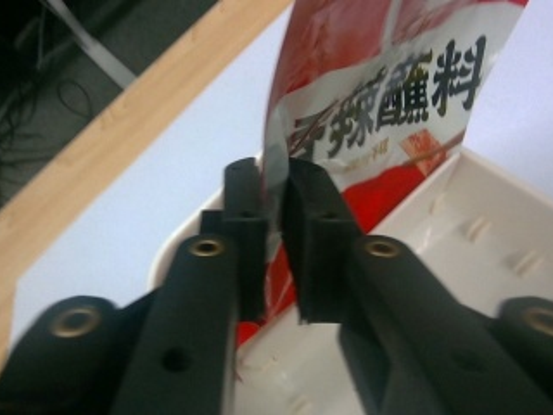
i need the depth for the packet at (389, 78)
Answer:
4.6 in
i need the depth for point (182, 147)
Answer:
10.9 in
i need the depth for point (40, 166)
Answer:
47.4 in
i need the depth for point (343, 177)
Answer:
5.4 in
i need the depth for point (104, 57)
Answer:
54.8 in
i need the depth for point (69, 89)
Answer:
53.5 in
